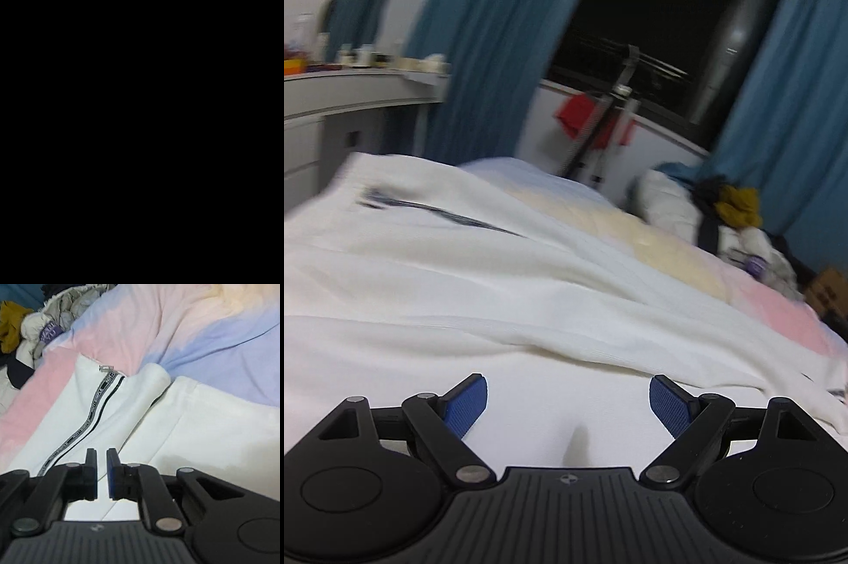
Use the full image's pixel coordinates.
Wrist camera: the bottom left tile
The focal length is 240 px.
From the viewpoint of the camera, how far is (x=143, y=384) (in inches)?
11.69

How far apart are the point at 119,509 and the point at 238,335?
0.890 ft

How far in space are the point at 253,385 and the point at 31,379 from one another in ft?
1.551

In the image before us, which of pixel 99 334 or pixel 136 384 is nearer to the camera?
pixel 136 384

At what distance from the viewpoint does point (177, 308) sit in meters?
0.381

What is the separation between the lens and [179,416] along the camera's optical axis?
0.280m

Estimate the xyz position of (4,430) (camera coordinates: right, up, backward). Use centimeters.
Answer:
(-31.7, -2.1, -51.5)

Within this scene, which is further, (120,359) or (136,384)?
(120,359)

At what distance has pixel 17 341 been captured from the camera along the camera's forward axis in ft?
3.372

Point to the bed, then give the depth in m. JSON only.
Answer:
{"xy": [241, 331], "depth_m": 0.304}

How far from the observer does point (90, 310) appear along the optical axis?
50.7cm

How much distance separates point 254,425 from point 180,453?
85mm

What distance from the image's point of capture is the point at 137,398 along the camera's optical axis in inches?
11.63

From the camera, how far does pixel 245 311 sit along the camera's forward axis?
0.313 metres

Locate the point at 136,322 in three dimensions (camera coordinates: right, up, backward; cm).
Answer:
(-0.2, 18.3, -41.6)

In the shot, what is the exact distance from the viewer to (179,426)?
276 mm

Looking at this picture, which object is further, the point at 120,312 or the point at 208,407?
the point at 120,312

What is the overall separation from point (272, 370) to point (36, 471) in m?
0.384
